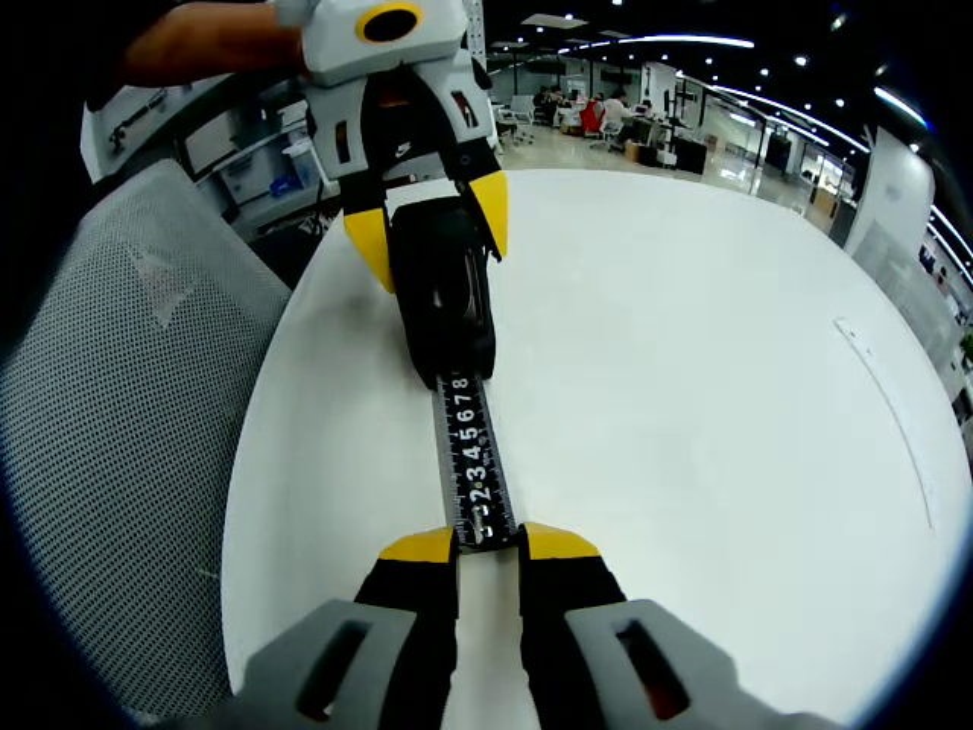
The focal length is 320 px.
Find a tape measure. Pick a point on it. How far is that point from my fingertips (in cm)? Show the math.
Where the fingertips would meet: pixel (500, 523), depth ≈ 12.5 cm
Tape measure: pixel (484, 523), depth ≈ 11.3 cm
Ahead = object depth - fingertip depth = 11.3 - 12.5 = -1.2 cm
Right of the fingertips ≈ -0.7 cm
Down from the fingertips ≈ -0.6 cm
Total distance = √(ahead² + right² + down²) = √((-1.2)² + (-0.7)² + (-0.6)²) = 1.5 cm
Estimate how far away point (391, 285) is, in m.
0.159
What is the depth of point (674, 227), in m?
0.315
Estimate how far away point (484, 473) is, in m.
0.128
